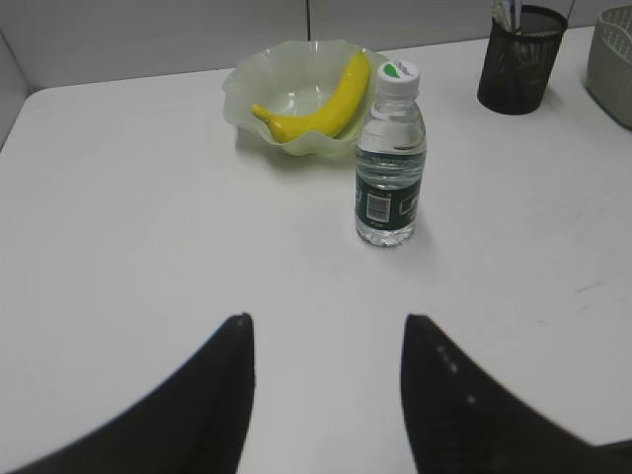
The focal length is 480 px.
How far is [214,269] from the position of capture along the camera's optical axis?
1.483ft

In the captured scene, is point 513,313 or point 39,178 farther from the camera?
point 39,178

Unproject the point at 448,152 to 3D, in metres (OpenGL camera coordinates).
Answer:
(0.151, 0.075, -0.555)

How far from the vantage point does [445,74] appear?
0.671 meters

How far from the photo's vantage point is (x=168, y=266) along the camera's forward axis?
17.98 inches

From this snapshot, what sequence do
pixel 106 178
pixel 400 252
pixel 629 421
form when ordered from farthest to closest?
1. pixel 106 178
2. pixel 400 252
3. pixel 629 421

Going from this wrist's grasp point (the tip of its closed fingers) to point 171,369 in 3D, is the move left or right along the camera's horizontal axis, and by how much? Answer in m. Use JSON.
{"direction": "left", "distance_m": 0.116}

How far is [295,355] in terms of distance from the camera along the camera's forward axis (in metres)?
0.388

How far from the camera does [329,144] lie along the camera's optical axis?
1.687ft

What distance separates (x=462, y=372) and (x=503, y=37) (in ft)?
1.800

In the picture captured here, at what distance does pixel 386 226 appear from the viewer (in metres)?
0.440

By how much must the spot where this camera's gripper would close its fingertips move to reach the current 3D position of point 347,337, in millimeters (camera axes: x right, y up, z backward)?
(23, -66, -278)

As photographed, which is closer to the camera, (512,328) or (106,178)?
(512,328)

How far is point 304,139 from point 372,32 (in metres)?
0.285

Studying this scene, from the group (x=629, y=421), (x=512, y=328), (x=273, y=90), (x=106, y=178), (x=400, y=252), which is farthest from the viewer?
(x=273, y=90)

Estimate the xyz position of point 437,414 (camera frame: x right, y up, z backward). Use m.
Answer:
(0.022, -0.036, -0.089)

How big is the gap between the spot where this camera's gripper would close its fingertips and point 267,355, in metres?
0.283

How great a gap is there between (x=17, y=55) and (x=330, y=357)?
0.582 m

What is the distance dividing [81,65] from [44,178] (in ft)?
0.666

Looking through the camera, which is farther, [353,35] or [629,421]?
[353,35]

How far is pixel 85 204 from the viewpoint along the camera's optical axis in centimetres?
51.9

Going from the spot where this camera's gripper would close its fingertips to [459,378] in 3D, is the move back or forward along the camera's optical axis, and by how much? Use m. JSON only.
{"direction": "back", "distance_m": 0.034}

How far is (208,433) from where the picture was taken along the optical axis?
7.9 cm

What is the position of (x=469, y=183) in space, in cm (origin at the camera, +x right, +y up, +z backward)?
(16.3, 3.8, -51.9)

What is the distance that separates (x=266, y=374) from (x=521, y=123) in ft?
1.393

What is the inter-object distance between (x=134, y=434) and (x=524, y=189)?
506mm

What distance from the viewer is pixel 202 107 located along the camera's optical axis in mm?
638
